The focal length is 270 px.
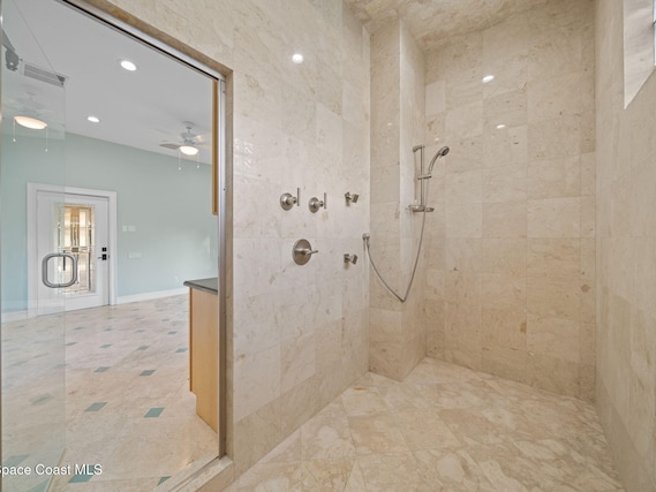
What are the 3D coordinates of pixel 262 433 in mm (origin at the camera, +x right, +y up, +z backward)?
(-342, -962, -1342)

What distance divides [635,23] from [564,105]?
2.14 feet

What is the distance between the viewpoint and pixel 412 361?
2256mm

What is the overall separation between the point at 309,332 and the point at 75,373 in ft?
6.90

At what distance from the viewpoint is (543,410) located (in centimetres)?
180

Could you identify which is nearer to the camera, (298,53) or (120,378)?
(298,53)

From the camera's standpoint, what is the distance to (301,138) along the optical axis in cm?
155

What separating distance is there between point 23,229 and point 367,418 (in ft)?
6.58

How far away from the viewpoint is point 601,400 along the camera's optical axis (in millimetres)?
1719

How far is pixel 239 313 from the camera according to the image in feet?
4.06

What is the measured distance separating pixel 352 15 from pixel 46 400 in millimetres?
2953

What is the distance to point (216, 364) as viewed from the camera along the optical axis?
151 cm

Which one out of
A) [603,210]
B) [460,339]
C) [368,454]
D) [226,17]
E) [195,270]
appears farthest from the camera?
[195,270]

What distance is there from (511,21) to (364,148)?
145cm

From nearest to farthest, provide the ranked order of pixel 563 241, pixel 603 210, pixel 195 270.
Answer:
pixel 603 210
pixel 563 241
pixel 195 270

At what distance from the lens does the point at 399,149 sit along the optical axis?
2.06 metres

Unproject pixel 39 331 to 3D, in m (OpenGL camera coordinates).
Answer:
(-1.34, -0.39, -1.16)

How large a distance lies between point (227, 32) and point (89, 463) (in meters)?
2.19

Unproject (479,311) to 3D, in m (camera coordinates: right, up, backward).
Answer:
(1.25, -0.55, -2.28)

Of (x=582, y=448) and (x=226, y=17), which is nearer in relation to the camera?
(x=226, y=17)

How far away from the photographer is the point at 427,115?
2.45 metres

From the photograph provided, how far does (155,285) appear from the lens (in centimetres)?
491

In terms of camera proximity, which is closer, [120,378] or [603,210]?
[603,210]
